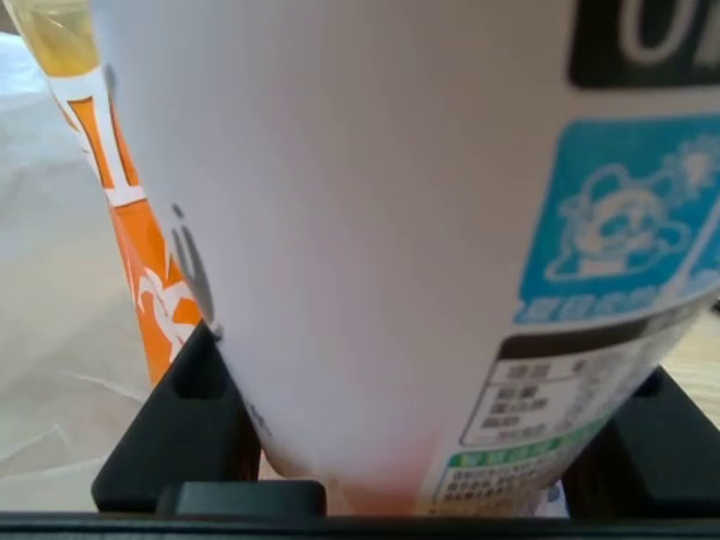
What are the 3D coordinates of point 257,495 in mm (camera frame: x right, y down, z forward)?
(-13, 29, 63)

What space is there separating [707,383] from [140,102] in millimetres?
228

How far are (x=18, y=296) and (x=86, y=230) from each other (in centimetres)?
3.8

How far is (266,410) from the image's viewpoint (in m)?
0.072

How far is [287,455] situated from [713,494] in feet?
0.198

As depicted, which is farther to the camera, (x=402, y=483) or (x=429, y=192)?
(x=402, y=483)

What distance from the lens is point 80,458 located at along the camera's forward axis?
0.569 feet

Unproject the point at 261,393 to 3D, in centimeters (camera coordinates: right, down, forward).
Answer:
(-1.4, 1.8, 7.0)

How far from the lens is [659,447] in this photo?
72mm

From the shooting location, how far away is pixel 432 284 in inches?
1.84

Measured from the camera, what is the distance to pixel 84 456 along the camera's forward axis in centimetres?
17.4

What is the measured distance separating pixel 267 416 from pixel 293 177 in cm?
4.3

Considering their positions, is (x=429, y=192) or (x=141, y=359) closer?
(x=429, y=192)

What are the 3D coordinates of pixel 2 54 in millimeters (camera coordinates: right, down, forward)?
(-111, -67, 153)

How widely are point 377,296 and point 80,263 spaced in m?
0.170

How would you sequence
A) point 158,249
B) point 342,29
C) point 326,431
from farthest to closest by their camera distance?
point 158,249 → point 326,431 → point 342,29

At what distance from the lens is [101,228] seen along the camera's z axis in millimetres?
177

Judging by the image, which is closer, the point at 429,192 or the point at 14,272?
the point at 429,192

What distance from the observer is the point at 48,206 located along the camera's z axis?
6.76 inches

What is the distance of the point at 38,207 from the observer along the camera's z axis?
0.562 feet

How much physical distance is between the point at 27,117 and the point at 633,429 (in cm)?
18.4

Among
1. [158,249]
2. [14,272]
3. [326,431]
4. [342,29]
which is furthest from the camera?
[14,272]

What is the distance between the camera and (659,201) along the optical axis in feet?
0.138
